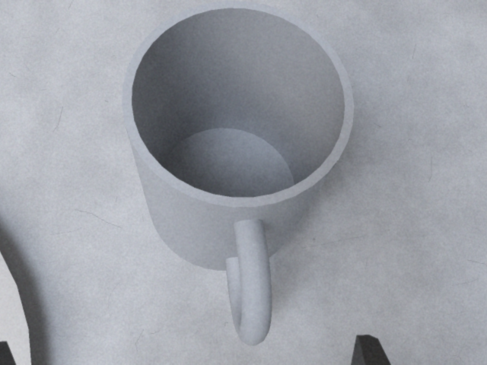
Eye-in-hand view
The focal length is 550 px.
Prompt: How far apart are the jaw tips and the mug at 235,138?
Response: It's 17.5 cm.

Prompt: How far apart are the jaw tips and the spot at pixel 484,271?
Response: It's 20.2 cm.

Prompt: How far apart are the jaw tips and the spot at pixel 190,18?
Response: It's 11.8 cm.

